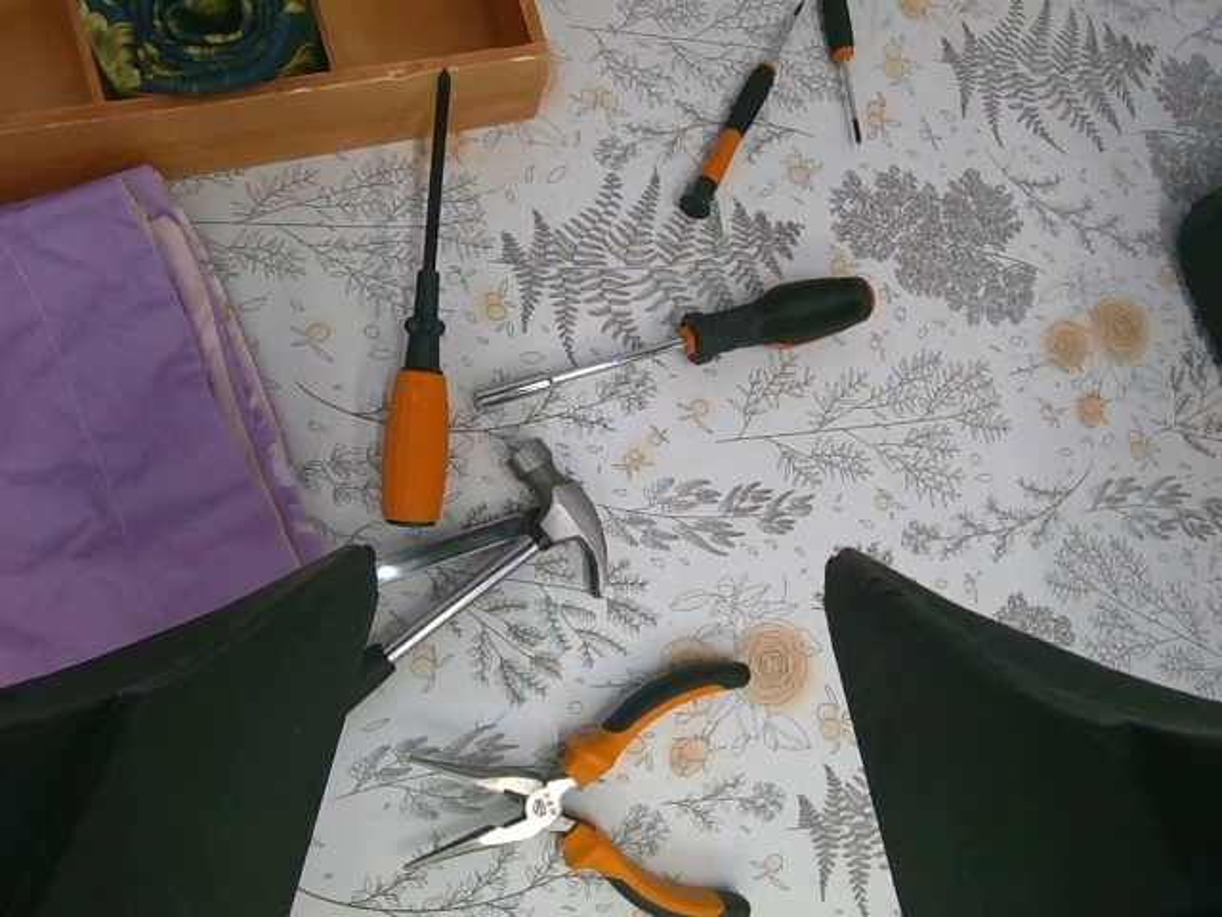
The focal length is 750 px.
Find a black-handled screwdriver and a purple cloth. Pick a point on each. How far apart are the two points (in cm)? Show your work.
Black-handled screwdriver: at (795, 314), depth ≈ 34.4 cm
Purple cloth: at (138, 516), depth ≈ 27.3 cm
Gap in the image plane ≈ 27.6 cm
Depth gap = 34.4 - 27.3 = 7.1 cm
Distance = √(gap in the image plane² + depth gap²) = √(27.6² + 7.1²) = 28.5 cm
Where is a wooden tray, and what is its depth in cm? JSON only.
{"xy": [69, 134], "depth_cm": 26.8}
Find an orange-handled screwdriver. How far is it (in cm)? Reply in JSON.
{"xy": [413, 459], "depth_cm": 29.8}
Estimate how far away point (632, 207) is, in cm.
36.4
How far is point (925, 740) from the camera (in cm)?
10.3
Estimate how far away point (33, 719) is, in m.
0.066
